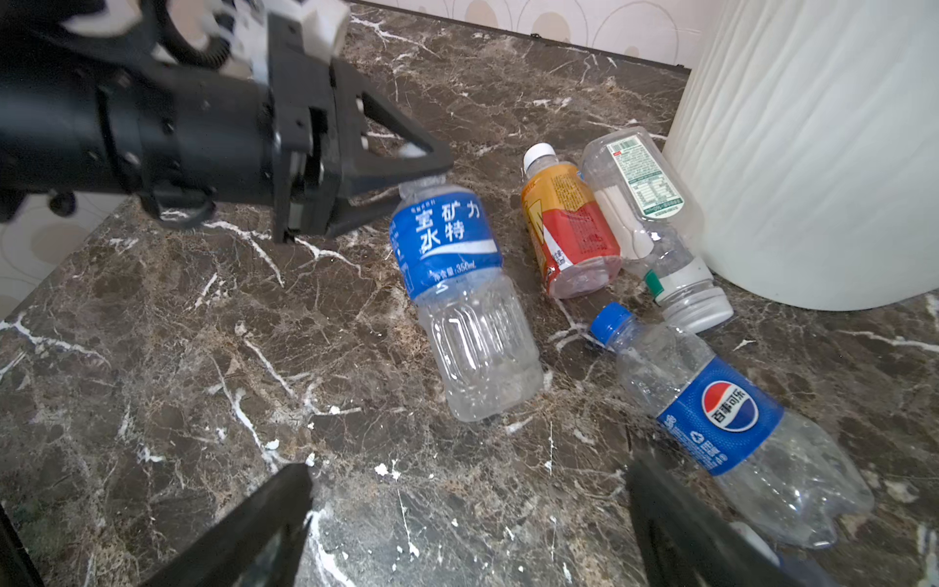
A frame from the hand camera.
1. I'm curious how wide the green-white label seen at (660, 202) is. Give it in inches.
roughly 1.1in
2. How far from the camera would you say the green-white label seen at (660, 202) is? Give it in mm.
Somewhere near 244mm.
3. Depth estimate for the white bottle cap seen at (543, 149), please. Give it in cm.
Approximately 30.2cm.
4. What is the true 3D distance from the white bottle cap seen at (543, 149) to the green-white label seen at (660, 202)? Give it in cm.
I'd say 11.2cm.
